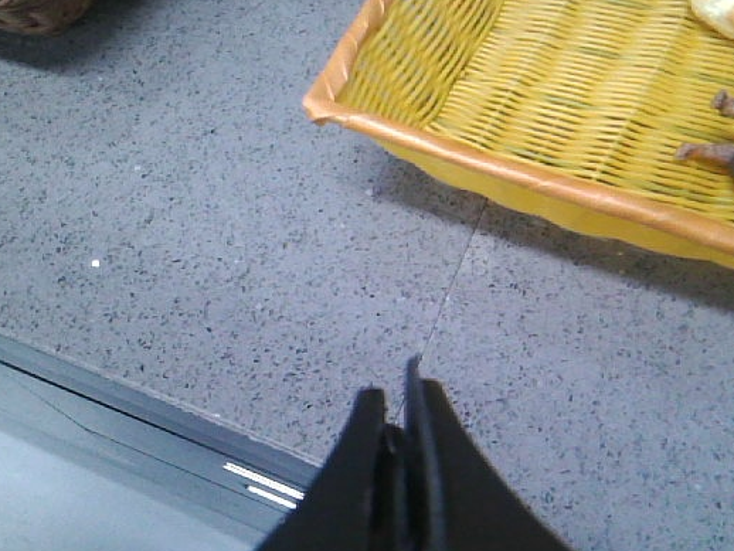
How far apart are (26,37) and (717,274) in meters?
0.436

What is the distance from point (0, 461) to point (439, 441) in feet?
4.073

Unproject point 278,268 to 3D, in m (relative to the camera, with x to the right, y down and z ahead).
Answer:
(-0.045, -0.004, 0.356)

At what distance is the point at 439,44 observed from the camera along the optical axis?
1.250 feet

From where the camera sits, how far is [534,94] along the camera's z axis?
386 millimetres

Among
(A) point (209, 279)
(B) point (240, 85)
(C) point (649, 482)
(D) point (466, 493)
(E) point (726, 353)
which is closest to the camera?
(D) point (466, 493)

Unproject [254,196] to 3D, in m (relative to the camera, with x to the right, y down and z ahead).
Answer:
(-0.061, -0.043, 0.380)

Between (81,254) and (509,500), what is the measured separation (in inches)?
13.24

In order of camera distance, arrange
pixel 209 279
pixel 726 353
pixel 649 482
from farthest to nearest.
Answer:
1. pixel 209 279
2. pixel 726 353
3. pixel 649 482

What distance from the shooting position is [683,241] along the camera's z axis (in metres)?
0.275

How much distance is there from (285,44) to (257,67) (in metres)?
0.025

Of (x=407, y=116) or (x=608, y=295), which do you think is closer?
(x=608, y=295)

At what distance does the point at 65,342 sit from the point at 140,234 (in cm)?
6.6

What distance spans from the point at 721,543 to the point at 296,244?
231 mm

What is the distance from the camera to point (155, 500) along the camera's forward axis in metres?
1.093

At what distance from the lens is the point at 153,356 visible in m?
0.338

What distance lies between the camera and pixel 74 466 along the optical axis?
1132 millimetres

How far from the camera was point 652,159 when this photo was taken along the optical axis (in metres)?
0.357

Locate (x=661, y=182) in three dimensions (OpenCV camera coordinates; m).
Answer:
(0.149, -0.047, 0.350)

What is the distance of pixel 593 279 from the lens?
1.111 ft

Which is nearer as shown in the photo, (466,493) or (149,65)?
(466,493)

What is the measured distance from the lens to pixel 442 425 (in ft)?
0.318

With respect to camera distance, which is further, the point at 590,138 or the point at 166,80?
the point at 166,80
